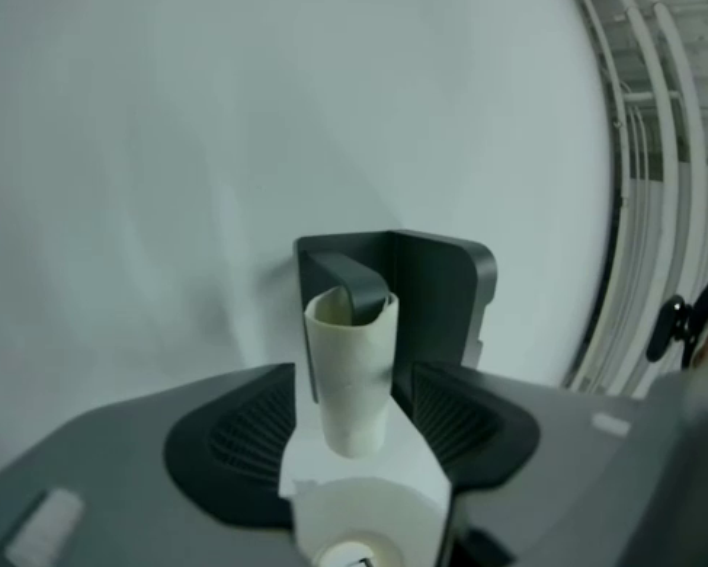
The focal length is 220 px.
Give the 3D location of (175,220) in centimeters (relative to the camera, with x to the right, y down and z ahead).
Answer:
(-11.5, -3.8, 11.3)

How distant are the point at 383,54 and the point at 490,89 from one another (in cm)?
14.0

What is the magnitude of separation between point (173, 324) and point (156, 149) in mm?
120

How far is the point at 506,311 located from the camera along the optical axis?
0.890 feet

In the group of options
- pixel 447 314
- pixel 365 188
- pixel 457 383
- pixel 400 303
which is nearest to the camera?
pixel 457 383

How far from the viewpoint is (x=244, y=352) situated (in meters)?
0.160

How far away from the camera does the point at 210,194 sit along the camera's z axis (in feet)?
0.385

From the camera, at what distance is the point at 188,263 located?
12.5 centimetres

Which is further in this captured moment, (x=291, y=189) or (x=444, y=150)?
(x=444, y=150)

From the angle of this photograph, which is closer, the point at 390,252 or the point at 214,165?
the point at 214,165

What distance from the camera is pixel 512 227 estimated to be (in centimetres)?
23.2

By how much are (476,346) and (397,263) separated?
8.5 centimetres

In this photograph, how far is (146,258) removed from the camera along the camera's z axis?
0.111m

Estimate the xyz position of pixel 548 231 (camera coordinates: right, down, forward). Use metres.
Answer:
(0.305, -0.072, 0.272)

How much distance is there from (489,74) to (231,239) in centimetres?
31.2

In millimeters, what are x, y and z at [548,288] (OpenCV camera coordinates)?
(345, 19, 319)

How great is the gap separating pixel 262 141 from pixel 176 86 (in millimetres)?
72

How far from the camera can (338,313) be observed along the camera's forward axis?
107 millimetres

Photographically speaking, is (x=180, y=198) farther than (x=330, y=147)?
No

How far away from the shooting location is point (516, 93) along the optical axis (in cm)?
17.8

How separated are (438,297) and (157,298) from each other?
0.626 ft

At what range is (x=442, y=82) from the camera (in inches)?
5.75

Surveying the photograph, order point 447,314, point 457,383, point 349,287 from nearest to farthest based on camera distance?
point 457,383 < point 349,287 < point 447,314
